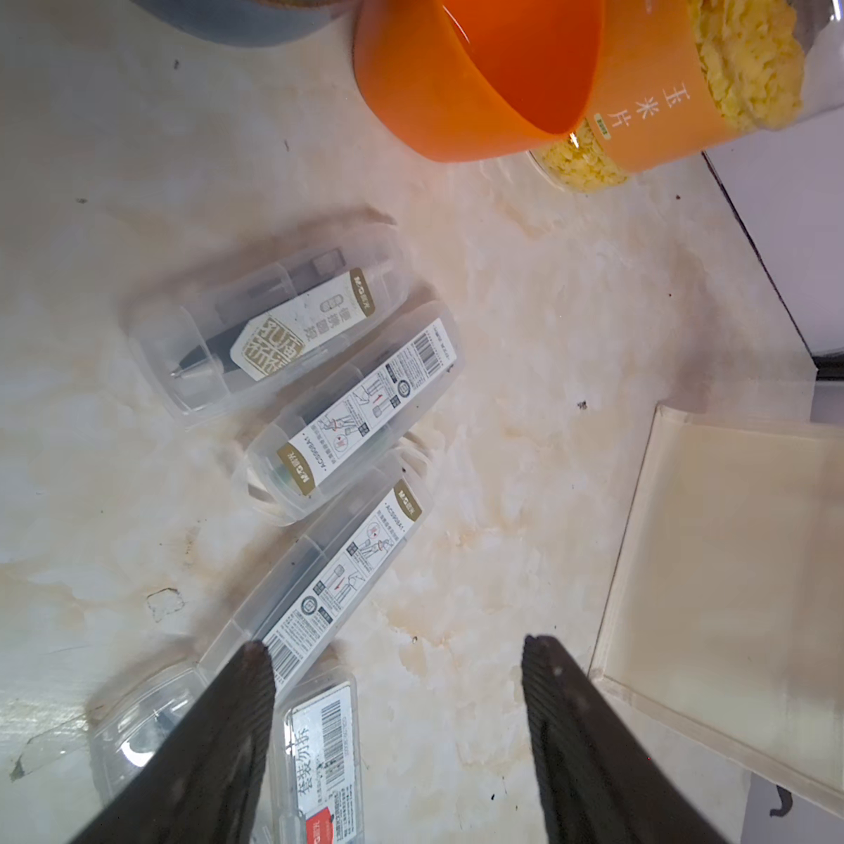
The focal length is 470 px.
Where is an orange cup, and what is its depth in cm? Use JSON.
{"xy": [474, 74], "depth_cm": 18.4}
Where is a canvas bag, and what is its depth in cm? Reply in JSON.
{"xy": [746, 634], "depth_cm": 32.7}
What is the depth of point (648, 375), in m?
0.424
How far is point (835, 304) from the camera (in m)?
0.658
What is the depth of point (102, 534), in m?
0.182
